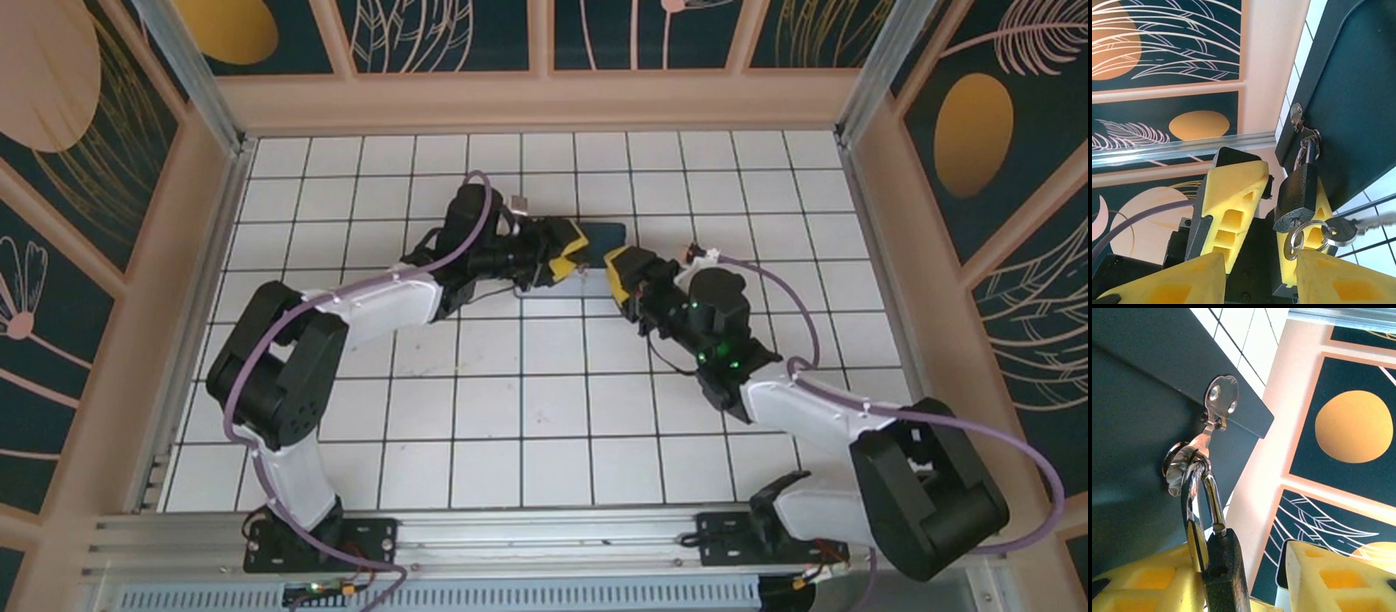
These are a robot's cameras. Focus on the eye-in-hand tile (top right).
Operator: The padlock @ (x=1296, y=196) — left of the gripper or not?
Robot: Nope.
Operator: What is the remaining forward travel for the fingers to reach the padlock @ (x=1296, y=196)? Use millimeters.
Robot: That'd be 43 mm.
